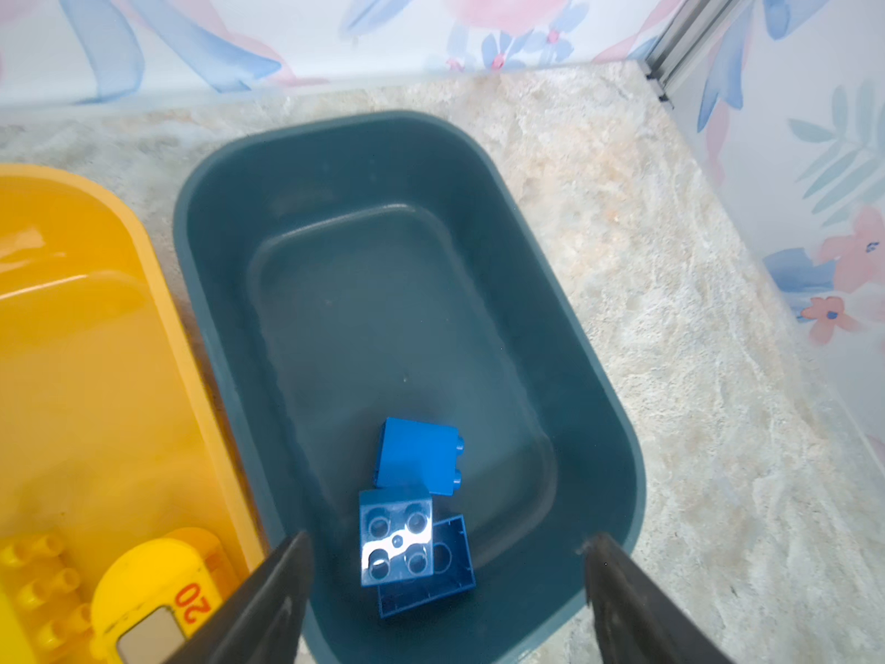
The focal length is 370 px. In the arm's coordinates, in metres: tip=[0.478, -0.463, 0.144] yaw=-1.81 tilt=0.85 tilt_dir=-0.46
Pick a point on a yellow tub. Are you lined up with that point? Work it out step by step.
Yellow tub: at (74, 441)
Where the gripper would land if lowered vertically: (402, 528)
Error right in the picture: about -0.154 m
Error up in the picture: about 0.038 m
Picture right, in the arm's axes = (cos(yaw), sin(yaw)) = (cos(-1.81), sin(-1.81)) = (-0.237, -0.972)
Picture up, in the arm's axes = (-sin(yaw), cos(yaw)) = (0.972, -0.237)
Move = error right * picture right + error up * picture up = -0.154 * (-0.237, -0.972) + 0.038 * (0.972, -0.237) = (0.073, 0.141) m
New position = tip + move = (0.478, -0.463) + (0.073, 0.141) = (0.551, -0.322) m
Length of the move = sqrt(0.073^2 + 0.141^2) = 0.159 m
Lined up (within 0.02 m)? 0.159 >= 0.02, so no
